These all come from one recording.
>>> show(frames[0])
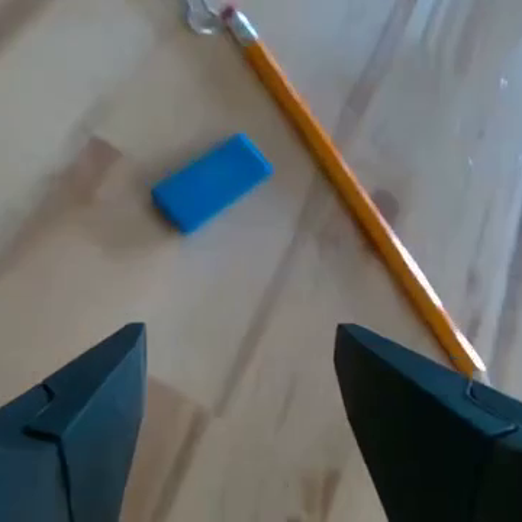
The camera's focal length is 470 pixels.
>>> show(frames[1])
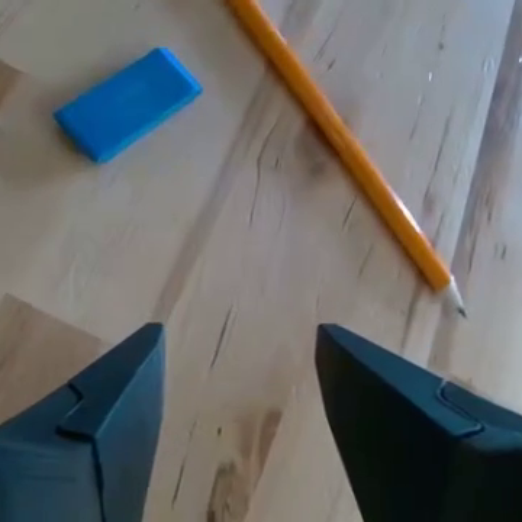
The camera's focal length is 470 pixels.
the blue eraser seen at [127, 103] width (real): 2.1 centimetres
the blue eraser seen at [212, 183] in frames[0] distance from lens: 16.6 centimetres
